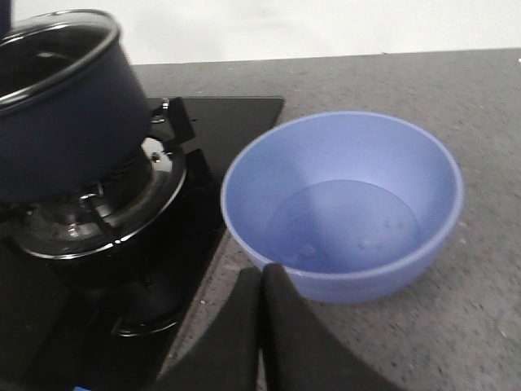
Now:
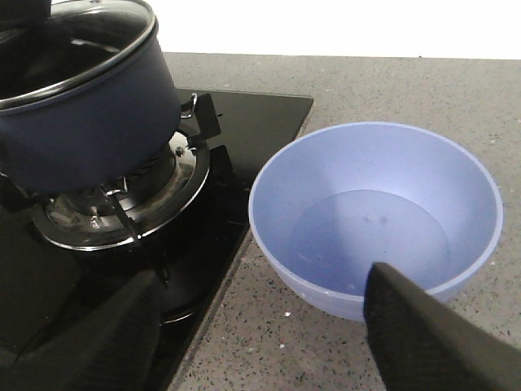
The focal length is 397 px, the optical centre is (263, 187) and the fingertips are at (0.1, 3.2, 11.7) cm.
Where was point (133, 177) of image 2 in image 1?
[108, 183]
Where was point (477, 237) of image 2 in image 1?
[441, 212]
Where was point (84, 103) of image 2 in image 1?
[51, 109]
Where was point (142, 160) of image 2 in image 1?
[115, 164]
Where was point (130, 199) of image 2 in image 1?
[107, 205]
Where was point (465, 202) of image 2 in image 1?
[429, 183]
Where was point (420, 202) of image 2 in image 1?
[389, 187]
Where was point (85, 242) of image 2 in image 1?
[64, 250]
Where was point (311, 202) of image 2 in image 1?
[285, 195]
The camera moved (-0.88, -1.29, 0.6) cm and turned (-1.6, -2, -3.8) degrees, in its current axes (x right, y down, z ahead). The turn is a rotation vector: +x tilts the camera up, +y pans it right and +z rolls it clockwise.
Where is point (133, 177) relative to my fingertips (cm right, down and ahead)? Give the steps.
Same point in image 1: (108, 183)
Lens distortion: small
Without the rotation = (108, 183) rotated by (1.6, 2, 3.8) degrees = (125, 162)
Disparity in y = 162 - 177 = -15 px
Pixels from centre = 162 - 187 = -25 px
Depth = (focal length · move down - pixels from centre · move ahead) / disparity = (397 · (-1.29) - (-25) · 0.6) / (-15) = (-512.13 - (-15)) / (-15) = -497.13 / (-15) = 33.1 cm
Right of the camera = (x - centre x) · depth / focal length = (133 - 263) · 33.1 / 397 = -10.8 cm
Down from the camera = (y - centre y) · depth / focal length = (177 - 187) · 33.1 / 397 = -0.8 cm
From the fingertips = (right, down, depth) - fingertips = (-10.8, -0.8, 33.1) - (0.1, 3.2, 11.7) = (-10.9, -4.0, 21.4) cm
Between the fingers? no
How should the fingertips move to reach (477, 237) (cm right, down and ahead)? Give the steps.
Same point in image 1: (441, 212)
Lens distortion: small
Without the rotation = (441, 212) rotated by (1.6, 2, 3.8) degrees = (456, 214)
Disparity in y = 214 - 237 = -23 px
Pixels from centre = 214 - 187 = 27 px
Depth = (focal length · move down - pixels from centre · move ahead) / disparity = (397 · (-1.29) - 27 · 0.6) / (-23) = (-512.13 - 16.2) / (-23) = -528.33 / (-23) = 23.0 cm
Right of the camera ≈ 12.2 cm
Down from the camera ≈ 2.9 cm
From the fingertips = (right, down, depth) - fingertips = (12.2, 2.9, 23.0) - (0.1, 3.2, 11.7) = (12.1, -0.3, 11.3) cm
Between the fingers? no
